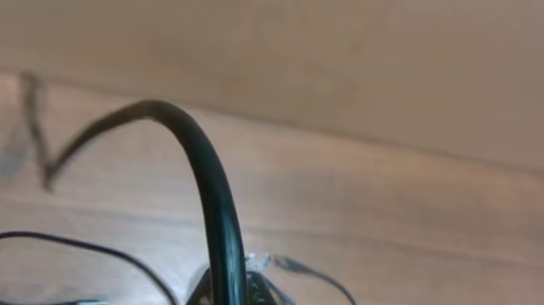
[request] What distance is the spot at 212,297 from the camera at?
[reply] 7.8 centimeters.
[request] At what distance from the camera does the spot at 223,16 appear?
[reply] 46.1 centimeters.
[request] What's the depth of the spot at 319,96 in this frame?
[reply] 60.2 centimeters.
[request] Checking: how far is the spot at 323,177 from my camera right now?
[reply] 65.4 centimeters.
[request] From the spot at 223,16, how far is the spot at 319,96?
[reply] 19.6 centimeters.
